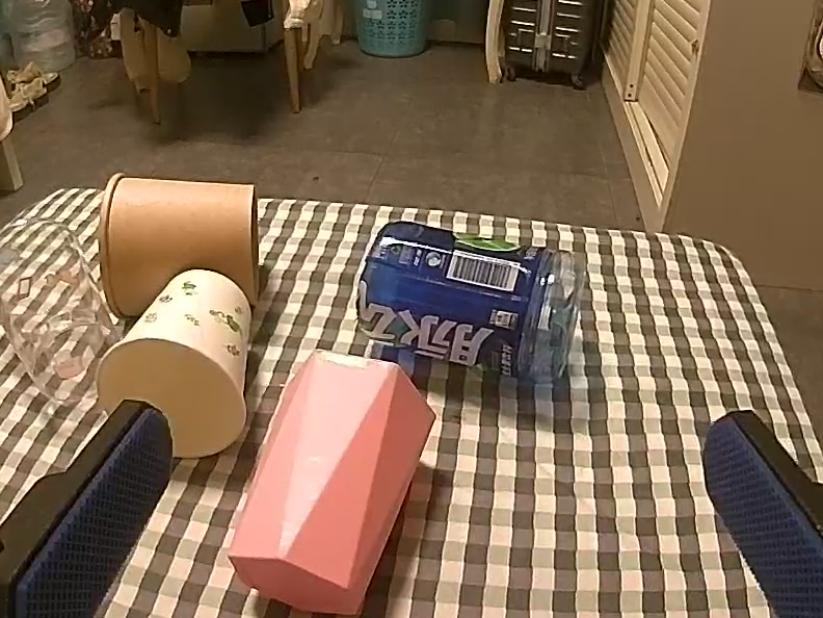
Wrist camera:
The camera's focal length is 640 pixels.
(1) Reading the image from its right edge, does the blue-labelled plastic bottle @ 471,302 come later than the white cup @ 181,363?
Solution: no
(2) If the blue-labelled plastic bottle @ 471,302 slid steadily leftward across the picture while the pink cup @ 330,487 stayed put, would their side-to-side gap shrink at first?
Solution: yes
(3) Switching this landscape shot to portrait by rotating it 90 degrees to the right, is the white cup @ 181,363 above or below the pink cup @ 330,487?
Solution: above
